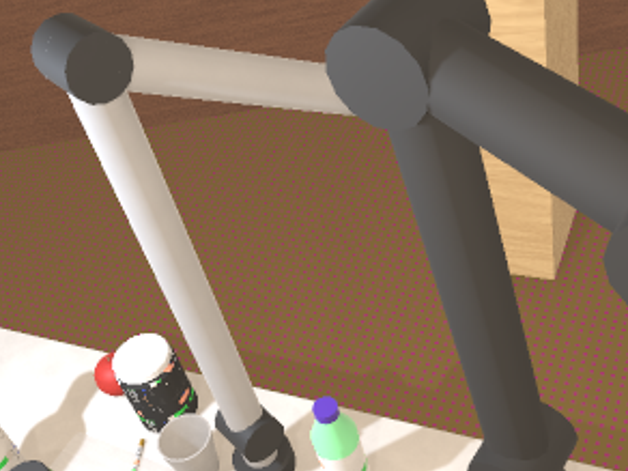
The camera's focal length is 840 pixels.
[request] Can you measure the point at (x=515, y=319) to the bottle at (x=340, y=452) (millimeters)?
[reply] 316 mm
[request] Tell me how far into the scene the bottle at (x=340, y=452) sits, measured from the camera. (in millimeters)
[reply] 990 mm
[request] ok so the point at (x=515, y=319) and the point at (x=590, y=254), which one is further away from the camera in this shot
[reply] The point at (x=590, y=254)
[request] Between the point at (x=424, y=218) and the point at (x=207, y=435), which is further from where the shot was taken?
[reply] The point at (x=207, y=435)
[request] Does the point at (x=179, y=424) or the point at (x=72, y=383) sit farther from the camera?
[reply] The point at (x=72, y=383)
